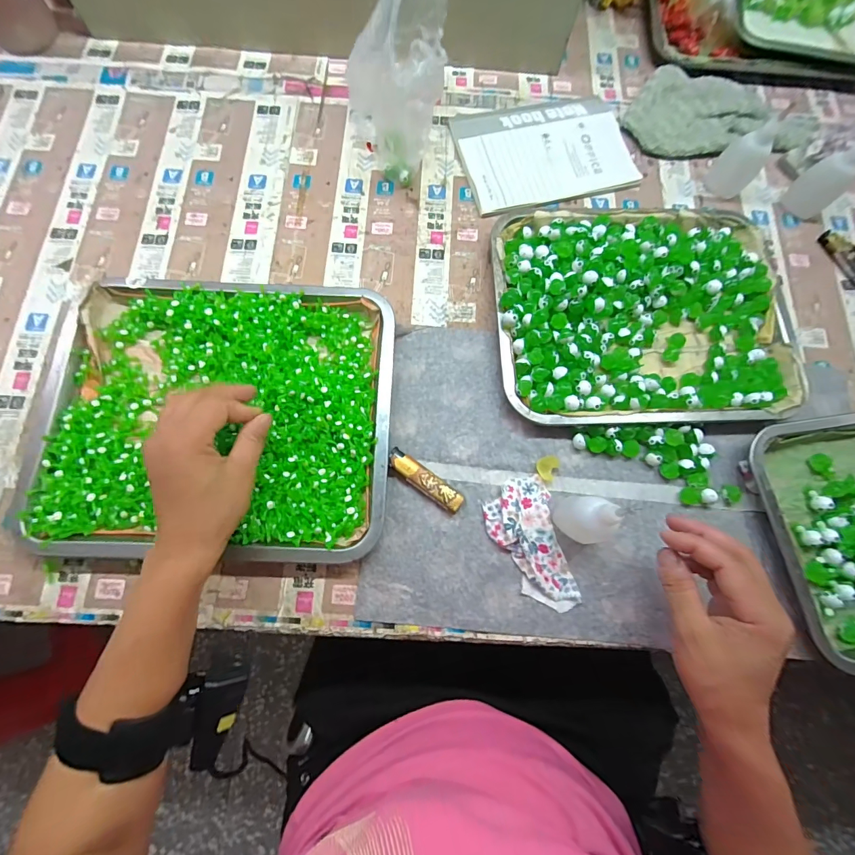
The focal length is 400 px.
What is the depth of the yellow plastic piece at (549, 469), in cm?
38.1
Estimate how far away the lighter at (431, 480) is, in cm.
36.9
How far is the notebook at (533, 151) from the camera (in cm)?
48.1
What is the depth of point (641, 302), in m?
0.401
